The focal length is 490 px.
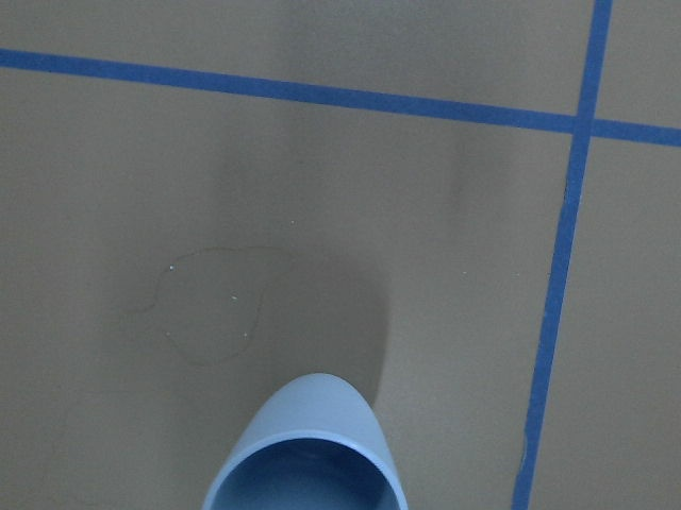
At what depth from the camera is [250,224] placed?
10.39 inches

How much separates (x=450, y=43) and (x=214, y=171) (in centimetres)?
14.3

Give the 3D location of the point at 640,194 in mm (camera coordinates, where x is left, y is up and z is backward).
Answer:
(-163, 32, -267)

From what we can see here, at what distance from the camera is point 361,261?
0.266 m

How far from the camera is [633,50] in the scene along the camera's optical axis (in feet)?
0.857

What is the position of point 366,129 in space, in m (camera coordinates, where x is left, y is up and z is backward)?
(-0.014, 0.066, -0.262)

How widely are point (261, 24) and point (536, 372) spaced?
0.240m

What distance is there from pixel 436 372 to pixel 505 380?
0.039 m

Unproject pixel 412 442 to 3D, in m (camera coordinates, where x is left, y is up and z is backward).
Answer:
(-0.040, -0.106, -0.274)

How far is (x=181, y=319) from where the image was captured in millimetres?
267

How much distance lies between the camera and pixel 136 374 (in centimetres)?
26.8

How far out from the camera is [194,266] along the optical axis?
0.265 metres

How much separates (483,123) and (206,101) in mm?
147

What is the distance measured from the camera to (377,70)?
0.260 m

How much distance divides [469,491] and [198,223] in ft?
0.695

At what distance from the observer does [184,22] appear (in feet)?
0.841

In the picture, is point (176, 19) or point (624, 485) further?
point (624, 485)

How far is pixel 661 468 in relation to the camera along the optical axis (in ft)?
0.911

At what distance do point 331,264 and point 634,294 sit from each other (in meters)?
0.168
